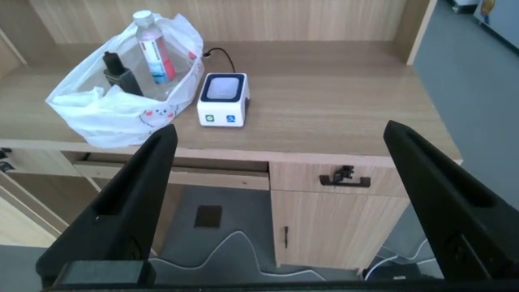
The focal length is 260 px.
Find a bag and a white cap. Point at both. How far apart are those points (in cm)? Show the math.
Bag: at (114, 117), depth ≈ 50.4 cm
White cap: at (143, 16), depth ≈ 53.5 cm
Difference in the image plane ≈ 21.4 cm
Depth difference = 53.5 - 50.4 = 3.1 cm
Distance = √(difference in the image plane² + depth difference²) = √(21.4² + 3.1²) = 21.6 cm
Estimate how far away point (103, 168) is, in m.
0.652
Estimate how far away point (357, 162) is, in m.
0.504
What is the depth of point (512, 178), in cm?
130.2
